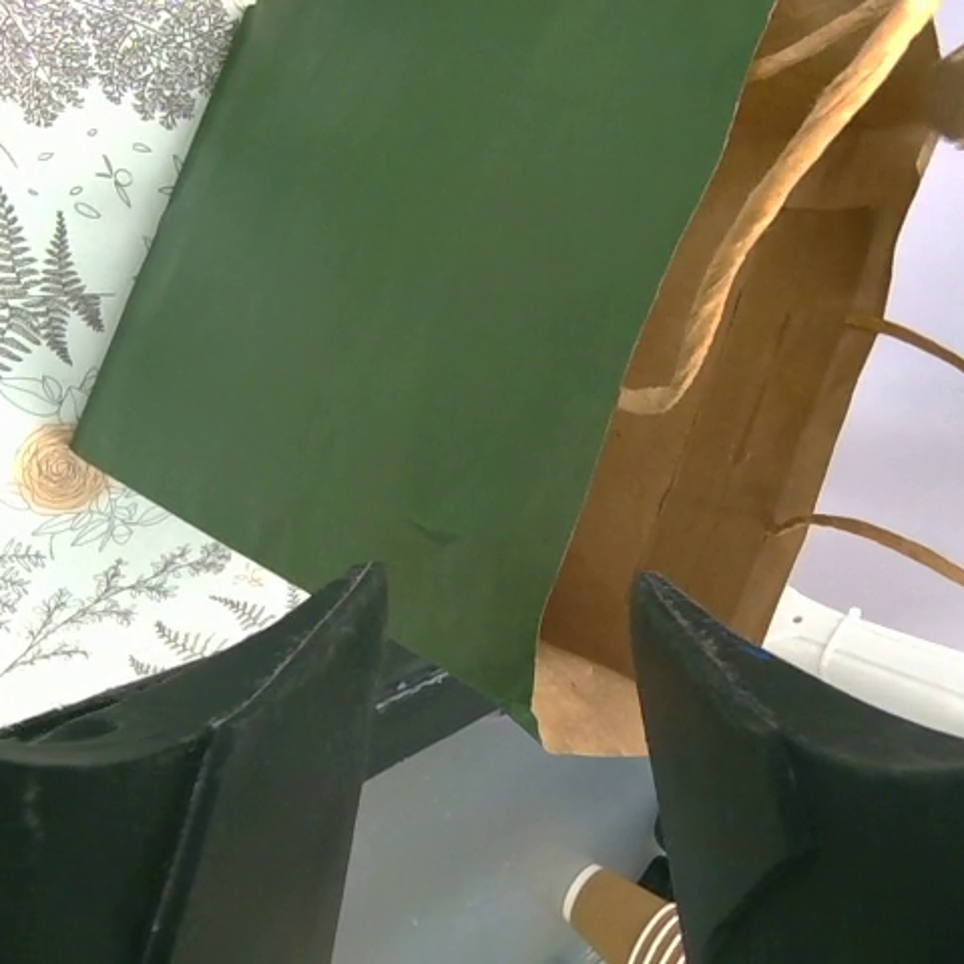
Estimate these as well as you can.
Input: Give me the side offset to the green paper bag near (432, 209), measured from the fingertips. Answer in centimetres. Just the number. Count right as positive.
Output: -2.1
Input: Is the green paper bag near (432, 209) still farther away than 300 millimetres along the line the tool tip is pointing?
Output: No.
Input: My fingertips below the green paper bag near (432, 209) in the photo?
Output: Yes.
